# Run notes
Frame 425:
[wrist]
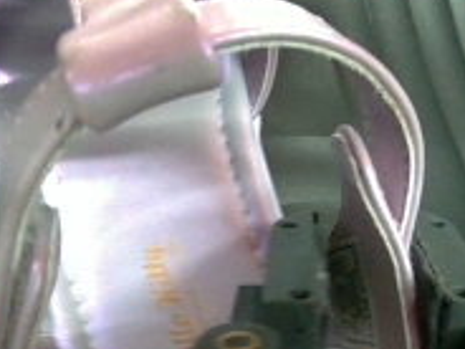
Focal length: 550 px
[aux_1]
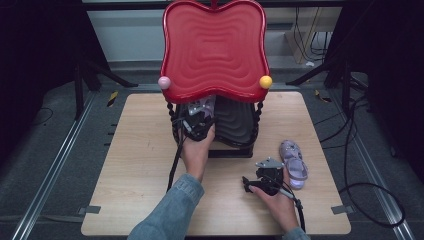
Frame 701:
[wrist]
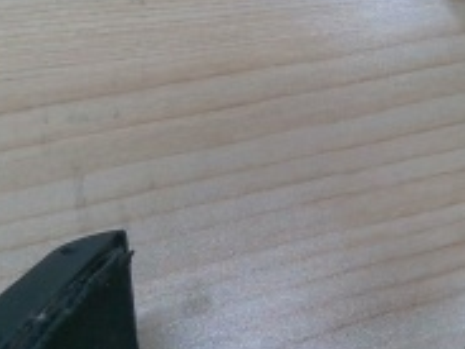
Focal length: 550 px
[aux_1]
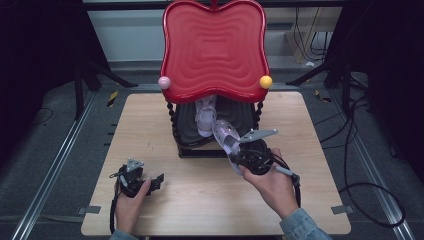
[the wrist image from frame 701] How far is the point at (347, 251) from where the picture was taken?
The point at (347, 251) sits about 0.124 meters away.
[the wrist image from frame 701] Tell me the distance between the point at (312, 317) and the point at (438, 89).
0.077 meters or so.
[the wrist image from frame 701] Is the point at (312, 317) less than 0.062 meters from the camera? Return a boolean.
false
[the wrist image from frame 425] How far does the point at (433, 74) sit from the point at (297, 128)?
About 0.056 meters.
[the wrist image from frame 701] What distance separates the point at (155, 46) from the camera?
Roughly 0.159 meters from the viewpoint.
